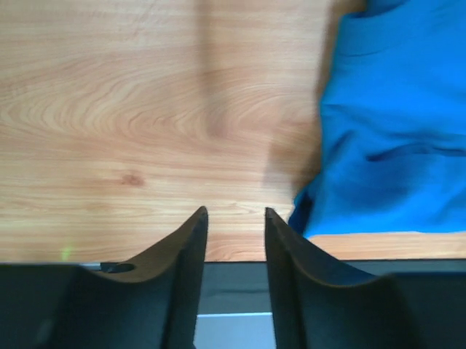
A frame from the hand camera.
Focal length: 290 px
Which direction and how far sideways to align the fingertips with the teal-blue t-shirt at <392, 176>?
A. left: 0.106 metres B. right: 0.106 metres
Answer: B.
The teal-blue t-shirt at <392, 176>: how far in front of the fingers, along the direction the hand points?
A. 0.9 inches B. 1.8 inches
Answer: B.
